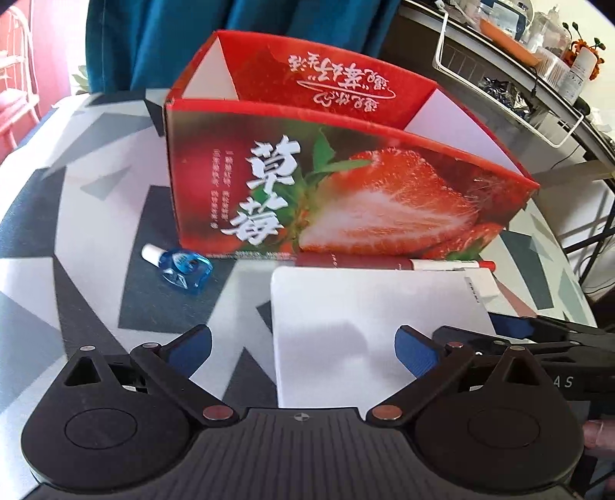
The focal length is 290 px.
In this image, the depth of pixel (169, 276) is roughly 0.187m.
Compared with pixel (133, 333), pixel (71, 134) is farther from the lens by 0.100m.
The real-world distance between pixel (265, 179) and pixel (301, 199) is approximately 0.029m.
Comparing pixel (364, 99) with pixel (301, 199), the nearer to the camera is pixel (301, 199).
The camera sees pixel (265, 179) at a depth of 0.163m.
